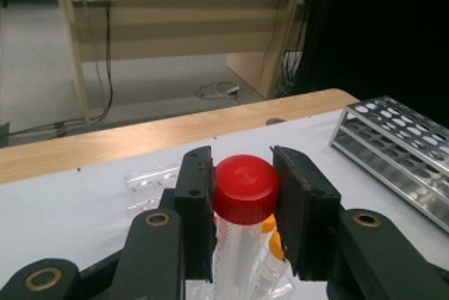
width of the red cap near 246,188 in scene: 2 centimetres
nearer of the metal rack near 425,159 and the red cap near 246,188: the red cap
